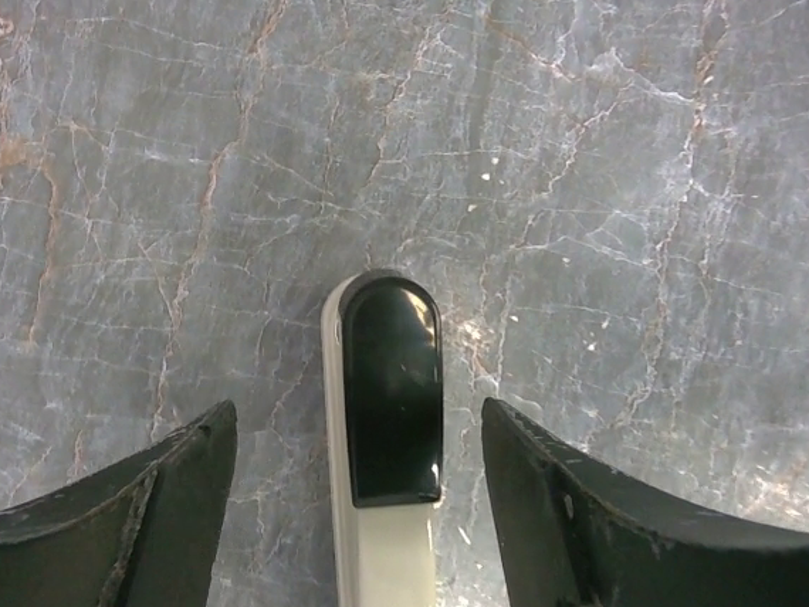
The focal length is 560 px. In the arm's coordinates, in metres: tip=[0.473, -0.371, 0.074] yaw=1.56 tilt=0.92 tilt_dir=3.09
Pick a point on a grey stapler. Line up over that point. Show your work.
Grey stapler: at (389, 396)
Going straight down, the gripper lands at: (357, 413)
Error right in the picture ≈ 0.009 m
Error up in the picture ≈ 0.005 m
Picture right, in the arm's axes = (cos(yaw), sin(yaw)) = (cos(1.56), sin(1.56)) = (0.011, 1.000)
Picture up, in the arm's axes = (-sin(yaw), cos(yaw)) = (-1.000, 0.011)
Move = error right × picture right + error up × picture up = 0.009 × (0.011, 1.000) + 0.005 × (-1.000, 0.011) = (-0.005, 0.009) m
New position = tip + move = (0.473, -0.371) + (-0.005, 0.009) = (0.468, -0.362) m
Distance to move = √((-0.005)² + 0.009²) = 0.010 m
Lined up to begin with (within 0.02 m)? 0.010 < 0.02, so yes
